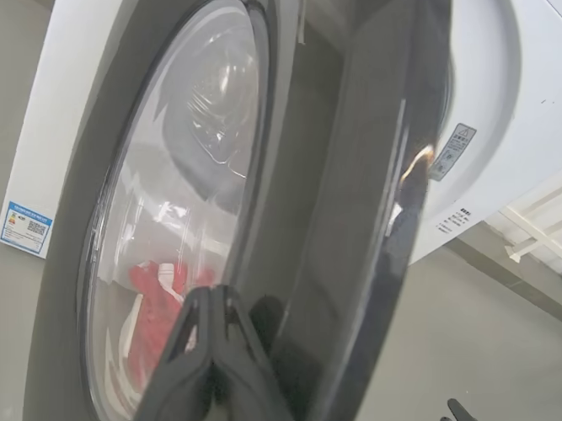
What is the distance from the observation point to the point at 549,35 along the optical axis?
47.1 centimetres

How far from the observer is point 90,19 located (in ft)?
1.42

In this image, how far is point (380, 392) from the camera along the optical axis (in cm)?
110.3

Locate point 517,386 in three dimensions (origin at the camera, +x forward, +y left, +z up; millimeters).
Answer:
(1555, -869, -649)

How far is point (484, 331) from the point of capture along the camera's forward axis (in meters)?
1.66

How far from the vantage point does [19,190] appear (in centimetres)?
59.0

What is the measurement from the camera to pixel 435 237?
68.1 centimetres

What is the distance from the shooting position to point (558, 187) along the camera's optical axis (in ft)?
6.05

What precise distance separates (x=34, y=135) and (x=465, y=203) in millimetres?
611

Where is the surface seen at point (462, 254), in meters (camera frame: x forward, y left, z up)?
(1.908, -0.794, -0.203)

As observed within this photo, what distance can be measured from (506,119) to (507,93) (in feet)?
0.11

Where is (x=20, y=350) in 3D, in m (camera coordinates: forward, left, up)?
(0.616, 0.441, -0.238)

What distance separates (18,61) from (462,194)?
3.565ft

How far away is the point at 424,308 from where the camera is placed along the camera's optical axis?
4.928ft

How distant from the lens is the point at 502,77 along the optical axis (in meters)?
0.51
